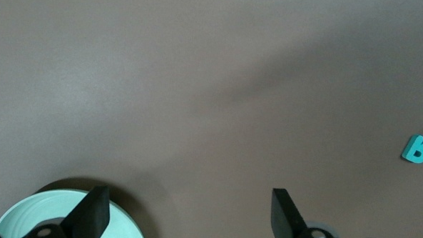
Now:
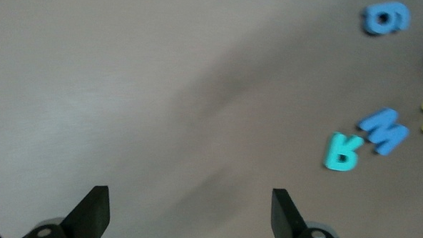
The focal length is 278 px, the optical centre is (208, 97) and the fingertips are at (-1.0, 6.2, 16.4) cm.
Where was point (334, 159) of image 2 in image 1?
[412, 153]
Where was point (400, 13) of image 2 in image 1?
out of view
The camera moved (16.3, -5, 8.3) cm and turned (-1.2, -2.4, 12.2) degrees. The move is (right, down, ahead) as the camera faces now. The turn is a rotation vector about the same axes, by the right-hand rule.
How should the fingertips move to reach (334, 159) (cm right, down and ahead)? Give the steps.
Match in image 1: (412, 153)
Lens distortion: small
Corrected for the turn = (412, 153) rotated by (1.2, 2.4, -12.2) degrees = (437, 102)
Parallax in x = 437 - 334 = 103 px
Pixels from centre = 437 - 208 = 229 px
Depth = (focal length × move right - pixels from centre × move ahead) / parallax = (278 × 16.3 - 229 × 8.3) / 103 = (4531.4 - 1900.7) / 103 = 2630.7 / 103 = 25.5 cm
Right of the camera = (x - centre x) × depth / focal length = (334 - 208) × 25.5 / 278 = 11.6 cm
Down from the camera = (y - centre y) × depth / focal length = (159 - 97) × 25.5 / 278 = 5.7 cm
Offset = (right, down, depth) - fingertips = (11.6, 5.7, 25.5) - (-1.0, 6.2, 16.4) = (12.6, -0.5, 9.1) cm
Would closing now pinch that exact spot? no
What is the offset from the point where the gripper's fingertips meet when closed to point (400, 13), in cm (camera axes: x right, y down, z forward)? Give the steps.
Match in image 1: out of view, so can't triangulate
Depth ≈ 22.5 cm
Right of the camera ≈ 15.8 cm
Down from the camera ≈ -6.9 cm
Offset = (right, down, depth) - fingertips = (15.8, -6.9, 22.5) - (-1.0, 6.2, 16.4) = (16.8, -13.1, 6.1) cm
Would closing now pinch that exact spot? no
